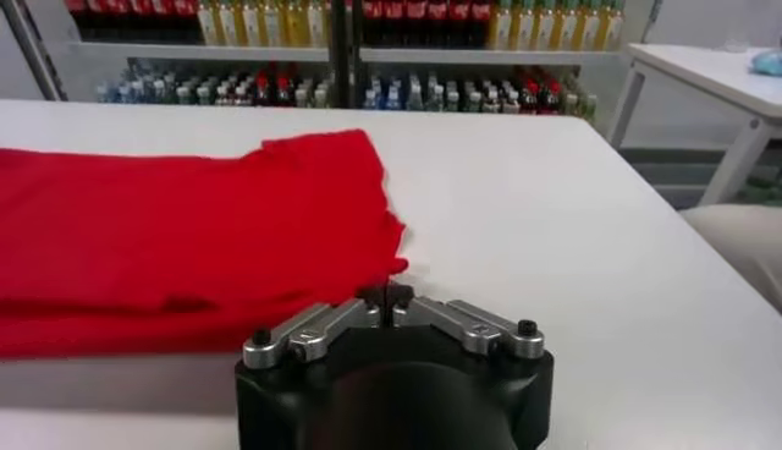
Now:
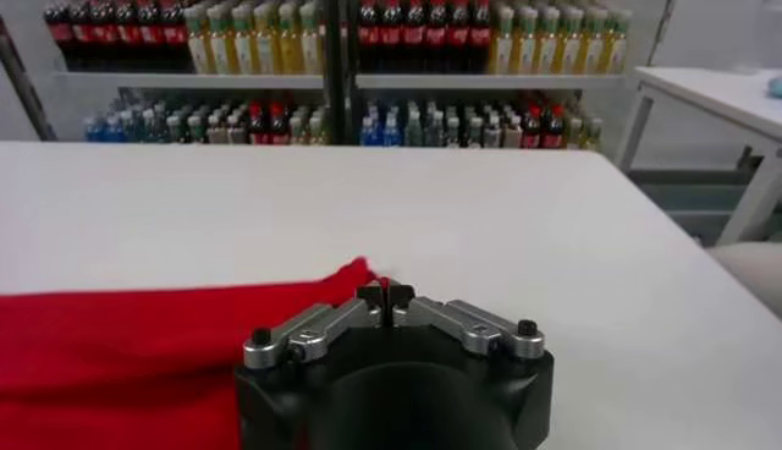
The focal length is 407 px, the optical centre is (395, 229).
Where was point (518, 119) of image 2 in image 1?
[516, 94]
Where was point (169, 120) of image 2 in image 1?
[179, 90]
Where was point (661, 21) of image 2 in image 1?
out of view
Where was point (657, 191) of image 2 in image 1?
[652, 169]
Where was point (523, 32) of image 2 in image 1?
[522, 8]
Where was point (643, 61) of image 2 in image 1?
[637, 38]
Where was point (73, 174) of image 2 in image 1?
[108, 129]
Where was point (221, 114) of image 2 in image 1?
[229, 85]
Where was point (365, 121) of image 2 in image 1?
[369, 94]
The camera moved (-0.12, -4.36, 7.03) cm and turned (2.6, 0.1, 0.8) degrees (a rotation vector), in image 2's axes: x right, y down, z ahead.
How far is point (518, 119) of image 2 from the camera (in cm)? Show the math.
Match in image 1: (516, 94)
Lens distortion: small
Corrected for the turn = (516, 94) rotated by (-2.6, -0.1, -0.8) degrees = (512, 113)
Shift in x = 512 - 518 = -6 px, too small to triangulate
Depth by eye ≈ 141.2 cm
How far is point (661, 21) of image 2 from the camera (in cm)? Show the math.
Match in image 1: out of view, so can't triangulate
Depth by eye ≈ 116.0 cm
